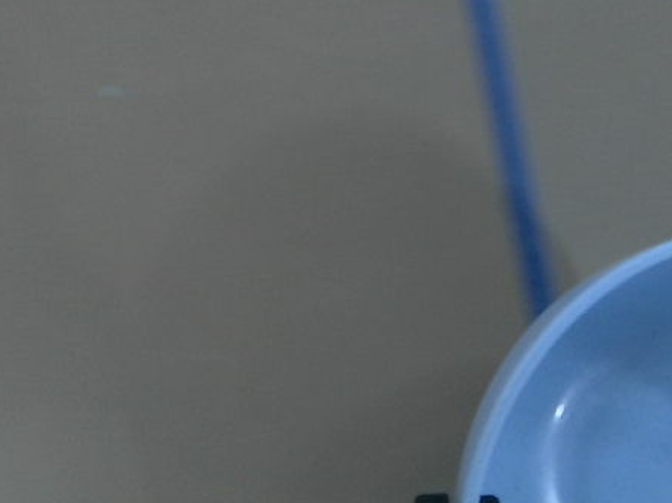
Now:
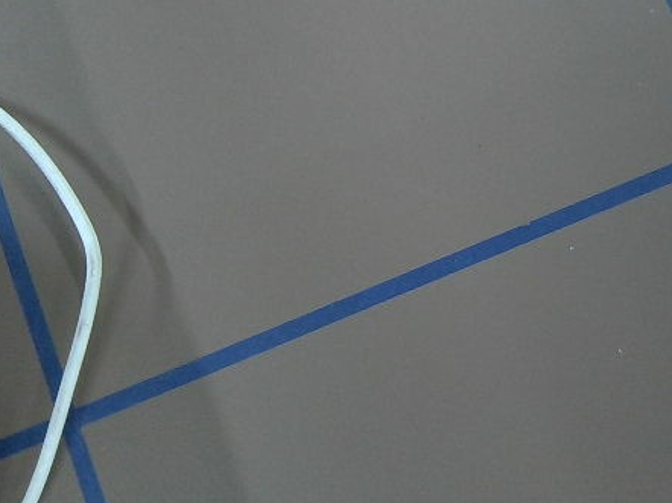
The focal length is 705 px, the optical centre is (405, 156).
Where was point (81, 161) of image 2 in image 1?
out of view
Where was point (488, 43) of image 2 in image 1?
out of view
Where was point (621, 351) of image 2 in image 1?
[113, 95]
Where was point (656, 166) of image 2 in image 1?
out of view
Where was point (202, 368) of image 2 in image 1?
out of view
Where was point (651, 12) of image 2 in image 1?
out of view
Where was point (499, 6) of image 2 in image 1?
out of view
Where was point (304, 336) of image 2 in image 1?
out of view
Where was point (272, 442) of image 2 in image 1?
out of view
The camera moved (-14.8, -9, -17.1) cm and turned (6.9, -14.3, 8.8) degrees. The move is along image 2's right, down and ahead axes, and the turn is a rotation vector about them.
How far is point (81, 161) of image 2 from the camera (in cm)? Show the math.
Match in image 1: out of view, so can't triangulate
Estimated depth ~ 39.6 cm
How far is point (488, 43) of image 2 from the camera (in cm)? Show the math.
Match in image 1: out of view, so can't triangulate
Estimated depth ~ 40.8 cm
